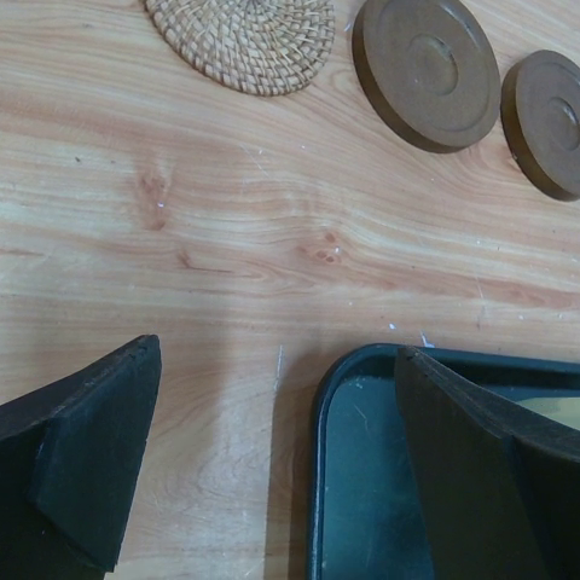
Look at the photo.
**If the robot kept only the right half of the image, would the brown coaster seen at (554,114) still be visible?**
yes

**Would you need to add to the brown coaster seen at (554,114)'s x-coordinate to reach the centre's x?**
no

